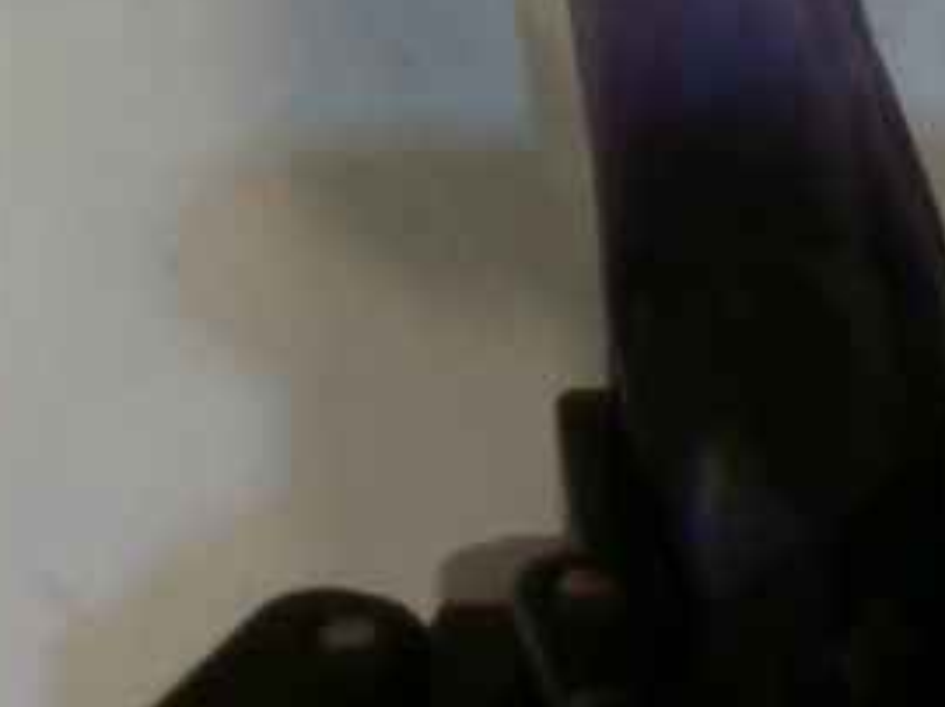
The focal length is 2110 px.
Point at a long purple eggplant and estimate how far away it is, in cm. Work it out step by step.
Pixel: (796, 376)
Opposite edges: (593, 154), (894, 91)
Span in pixels = √((894 - 593)² + (154 - 91)²) = 308 px
Physical span ≈ 2.3 cm
Depth = focal length × physical span / span in pixels = 2110 × 2.3 / 308 = 15.8 cm
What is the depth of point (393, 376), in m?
0.24
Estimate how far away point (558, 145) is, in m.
0.24
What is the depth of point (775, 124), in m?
0.16
